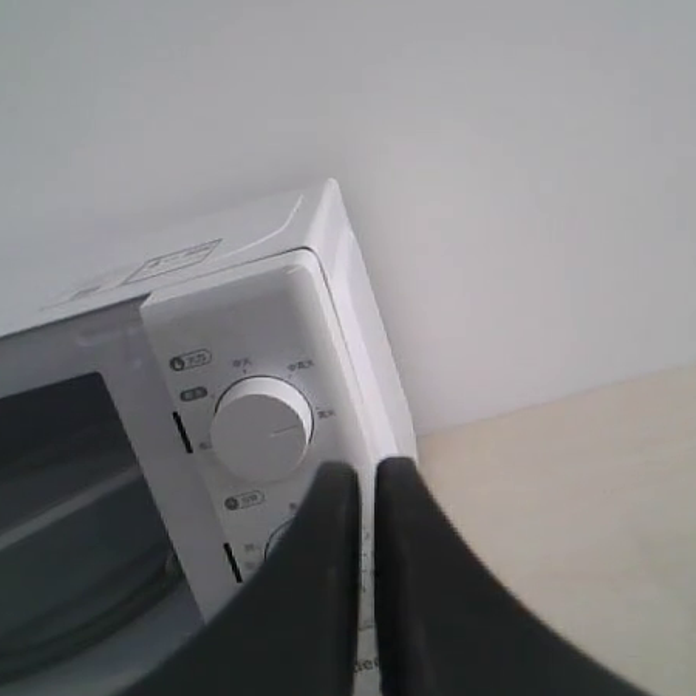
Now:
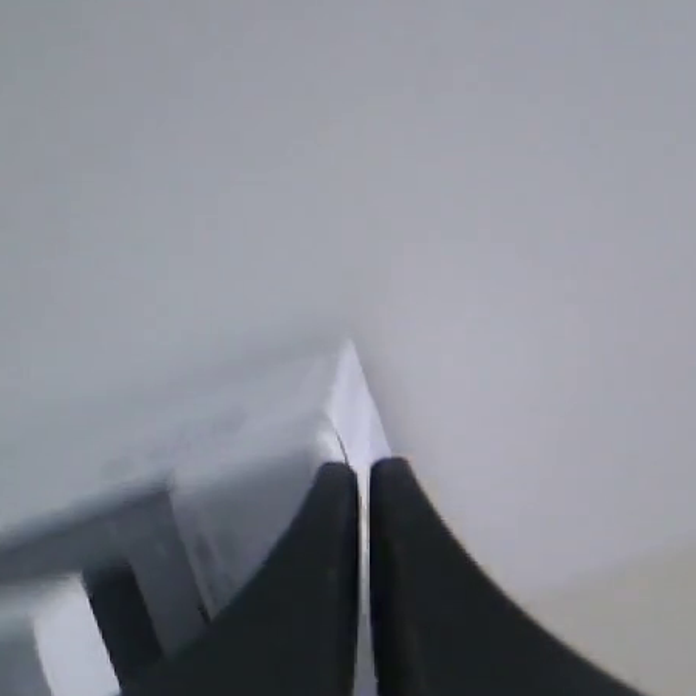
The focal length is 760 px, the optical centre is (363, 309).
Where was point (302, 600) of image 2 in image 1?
on the gripper
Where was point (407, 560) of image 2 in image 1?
on the gripper
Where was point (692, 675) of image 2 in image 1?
[663, 520]
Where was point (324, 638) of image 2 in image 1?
on the gripper
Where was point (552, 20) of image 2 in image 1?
out of view
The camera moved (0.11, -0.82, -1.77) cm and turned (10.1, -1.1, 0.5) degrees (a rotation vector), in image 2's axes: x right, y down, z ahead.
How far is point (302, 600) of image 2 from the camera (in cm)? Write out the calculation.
In image 1: it moves with the camera, so can't triangulate
Depth ≈ 7.7 cm
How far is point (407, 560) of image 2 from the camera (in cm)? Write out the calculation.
In image 1: it moves with the camera, so can't triangulate
Depth ≈ 8.6 cm
